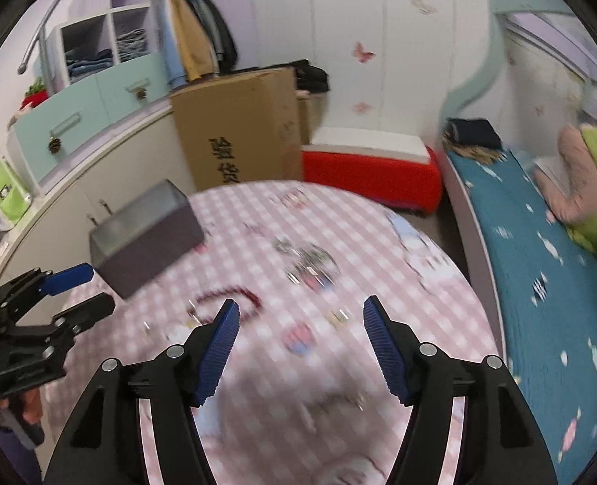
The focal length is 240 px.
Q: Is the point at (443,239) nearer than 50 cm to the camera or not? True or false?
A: false
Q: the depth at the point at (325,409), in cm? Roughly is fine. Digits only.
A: 16
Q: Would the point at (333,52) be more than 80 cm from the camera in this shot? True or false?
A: true
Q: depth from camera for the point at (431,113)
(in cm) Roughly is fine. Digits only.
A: 112
